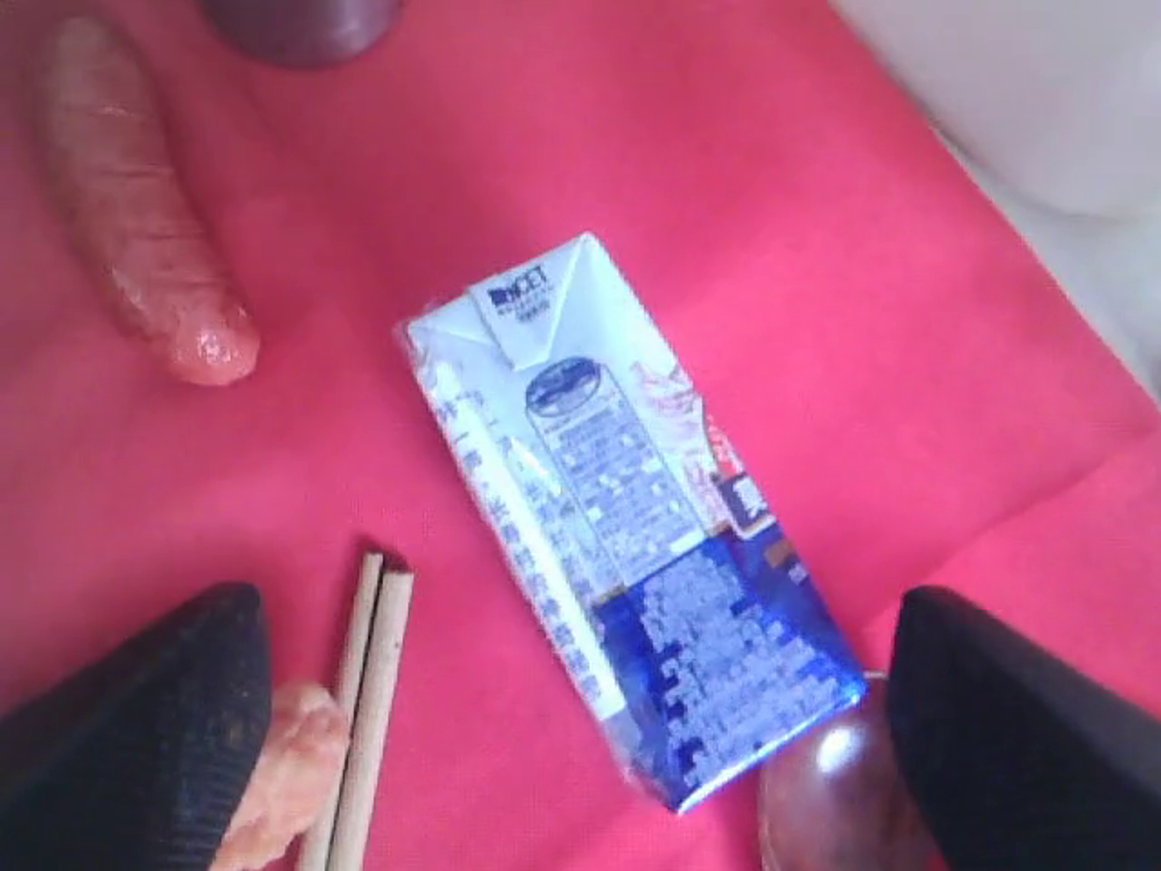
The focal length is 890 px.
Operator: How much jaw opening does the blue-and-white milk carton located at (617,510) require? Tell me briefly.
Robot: My estimate is 5.2 cm.
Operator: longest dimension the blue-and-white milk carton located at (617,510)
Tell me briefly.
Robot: 10.3 cm end to end.
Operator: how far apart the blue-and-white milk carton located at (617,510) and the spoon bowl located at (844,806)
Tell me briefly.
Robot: My estimate is 8.7 cm.
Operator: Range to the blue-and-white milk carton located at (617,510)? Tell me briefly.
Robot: Close to 16.5 cm.
